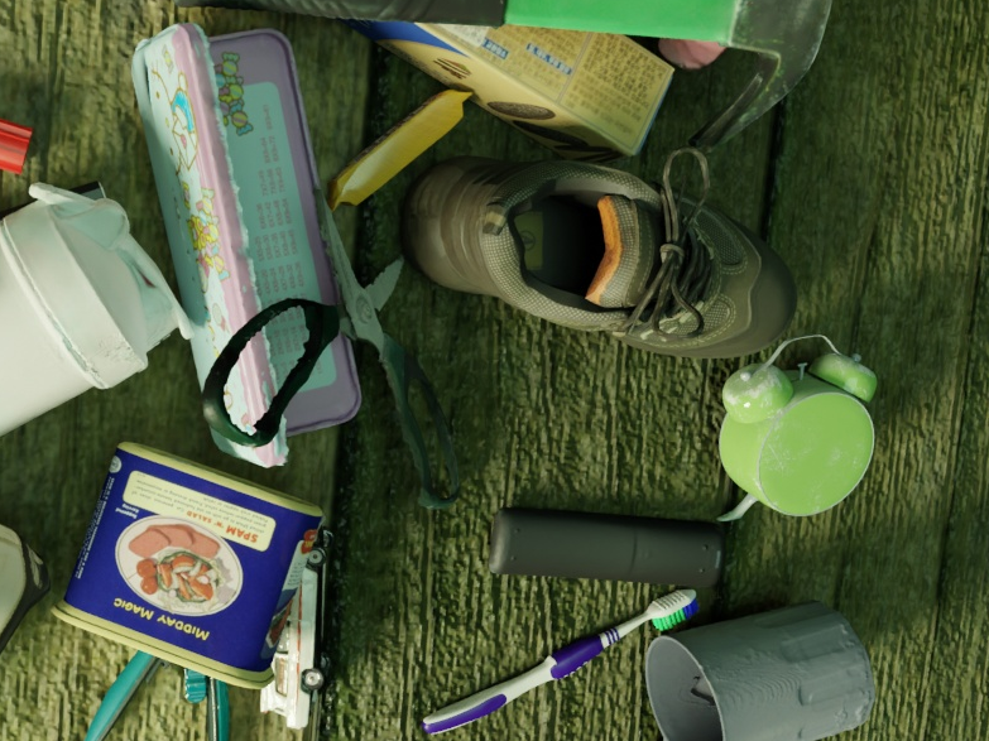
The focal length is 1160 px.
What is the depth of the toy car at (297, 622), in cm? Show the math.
Edge pixels: (326, 531), (271, 713)
True span ≈ 10.5 cm
Span in the image = √((326 - 271)² + (713 - 531)²) = 190 px
Distance = focal length · true span / span in the image = 1160 · 10.5 / 190 = 64.1 cm
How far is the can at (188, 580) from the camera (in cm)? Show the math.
Edge pixels: (92, 517), (297, 592)
True span ≈ 11.1 cm
Span in the image = √((297 - 92)² + (592 - 517)²) = 218 px
Distance = focal length · true span / span in the image = 1160 · 11.1 / 218 = 59.1 cm
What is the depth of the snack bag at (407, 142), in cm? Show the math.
Edge pixels: (328, 206), (468, 92)
True span ≈ 9.7 cm
Span in the image = √((468 - 328)² + (206 - 92)²) = 181 px
Distance = focal length · true span / span in the image = 1160 · 9.7 / 181 = 62.2 cm
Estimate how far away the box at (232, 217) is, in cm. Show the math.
Edge pixels: (193, 23), (282, 463)
True span ≈ 22.3 cm
Span in the image = √((282 - 193)² + (463 - 23)²) = 449 px
Distance = focal length · true span / span in the image = 1160 · 22.3 / 449 = 57.6 cm
